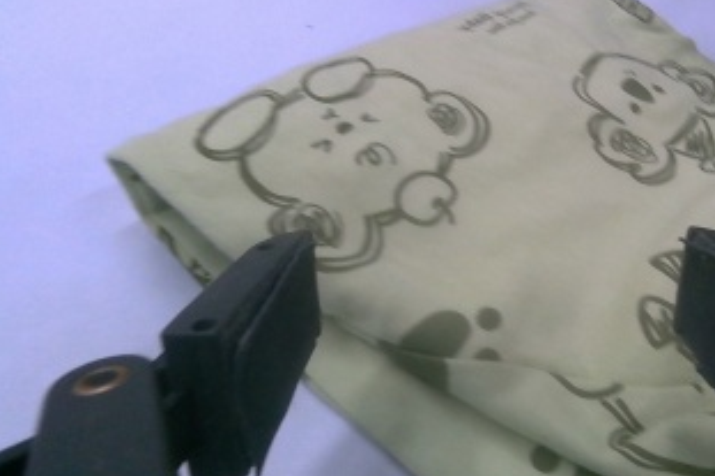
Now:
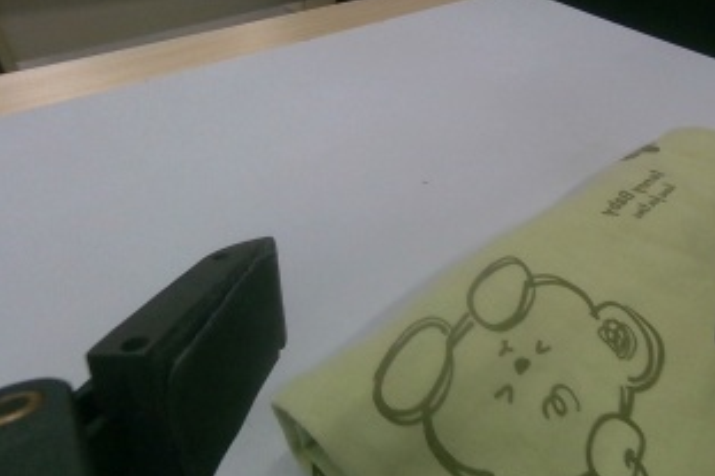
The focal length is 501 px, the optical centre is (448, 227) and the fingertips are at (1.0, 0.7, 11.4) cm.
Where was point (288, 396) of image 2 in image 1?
[125, 148]
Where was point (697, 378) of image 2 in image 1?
[517, 152]
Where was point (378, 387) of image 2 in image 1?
[200, 135]
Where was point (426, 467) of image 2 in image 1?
[236, 192]
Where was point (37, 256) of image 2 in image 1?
out of view
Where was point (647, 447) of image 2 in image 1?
[457, 198]
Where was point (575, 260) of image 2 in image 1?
[420, 61]
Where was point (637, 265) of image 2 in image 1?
[481, 67]
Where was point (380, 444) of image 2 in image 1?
[194, 173]
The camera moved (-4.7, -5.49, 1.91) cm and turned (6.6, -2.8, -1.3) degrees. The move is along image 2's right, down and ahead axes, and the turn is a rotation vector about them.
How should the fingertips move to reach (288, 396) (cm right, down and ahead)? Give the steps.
Same point in image 1: (125, 148)
Lens distortion: small
Corrected for the turn = (125, 148) rotated by (-6.6, 2.8, 1.3) degrees = (163, 201)
Shift in y = 201 - 396 = -195 px
Pixels from centre = 201 - 227 = -26 px
Depth = (focal length · move down - pixels from centre · move ahead) / shift = (501 · (-5.49) - (-26) · 1.91) / (-195) = (-2750.49 - (-49.66)) / (-195) = -2700.83 / (-195) = 13.9 cm
Right of the camera = (x - centre x) · depth / focal length = (288 - 448) · 13.9 / 501 = -4.4 cm
Down from the camera = (y - centre y) · depth / focal length = (396 - 227) · 13.9 / 501 = 4.7 cm
From the fingertips = (right, down, depth) - fingertips = (-4.4, 4.7, 13.9) - (1.0, 0.7, 11.4) = (-5.4, 4.0, 2.5) cm
Between the fingers? no
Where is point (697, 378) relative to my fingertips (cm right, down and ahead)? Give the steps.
Same point in image 1: (517, 152)
Lens distortion: small
Corrected for the turn = (517, 152) rotated by (-6.6, 2.8, 1.3) degrees = (542, 212)
Shift in y = 212 - 378 = -166 px
Pixels from centre = 212 - 227 = -15 px
Depth = (focal length · move down - pixels from centre · move ahead) / shift = (501 · (-5.49) - (-15) · 1.91) / (-166) = (-2750.49 - (-28.65)) / (-166) = -2721.84 / (-166) = 16.4 cm
Right of the camera = (x - centre x) · depth / focal length = (697 - 448) · 16.4 / 501 = 8.2 cm
Down from the camera = (y - centre y) · depth / focal length = (378 - 227) · 16.4 / 501 = 4.9 cm
From the fingertips = (right, down, depth) - fingertips = (8.2, 4.9, 16.4) - (1.0, 0.7, 11.4) = (7.2, 4.2, 5.0) cm
Between the fingers? no
